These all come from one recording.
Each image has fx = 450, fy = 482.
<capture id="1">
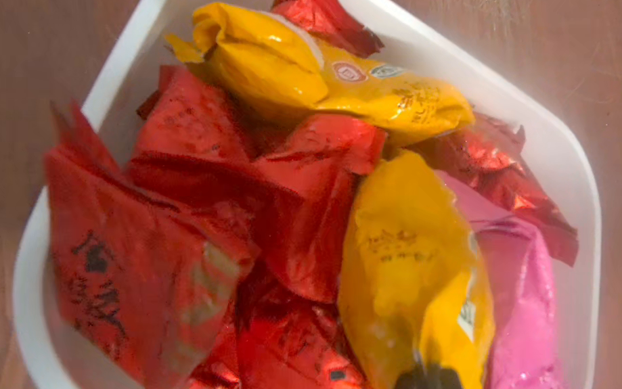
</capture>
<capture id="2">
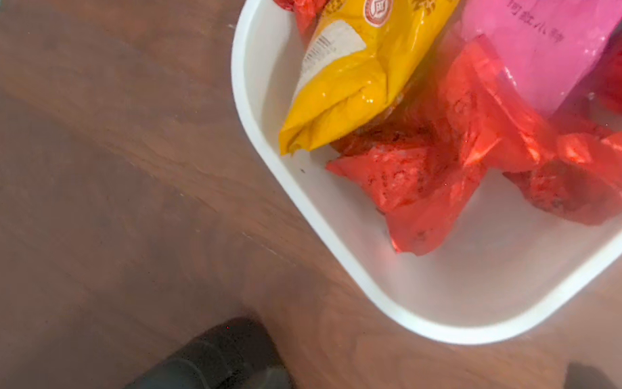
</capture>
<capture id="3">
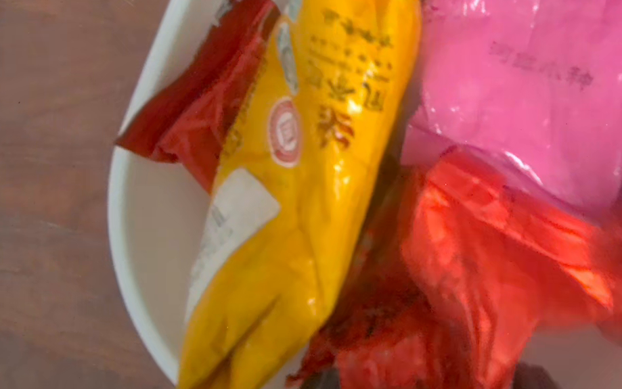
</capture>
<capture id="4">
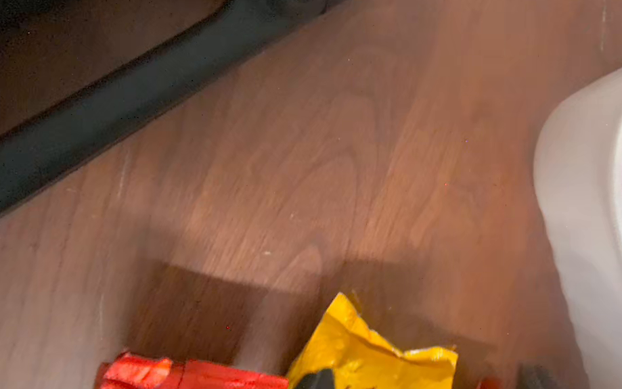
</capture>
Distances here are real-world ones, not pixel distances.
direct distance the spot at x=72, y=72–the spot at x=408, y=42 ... 5 inches
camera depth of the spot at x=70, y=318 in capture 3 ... 11 inches
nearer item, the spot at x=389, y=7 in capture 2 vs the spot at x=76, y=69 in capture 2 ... the spot at x=389, y=7 in capture 2
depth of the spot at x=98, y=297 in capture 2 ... 13 inches
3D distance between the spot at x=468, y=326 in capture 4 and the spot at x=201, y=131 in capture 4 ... 6 inches
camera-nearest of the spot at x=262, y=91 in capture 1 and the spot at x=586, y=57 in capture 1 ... the spot at x=262, y=91 in capture 1
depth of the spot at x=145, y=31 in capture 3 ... 9 inches
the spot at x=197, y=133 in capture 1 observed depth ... 6 inches
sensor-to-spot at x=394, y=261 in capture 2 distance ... 8 inches
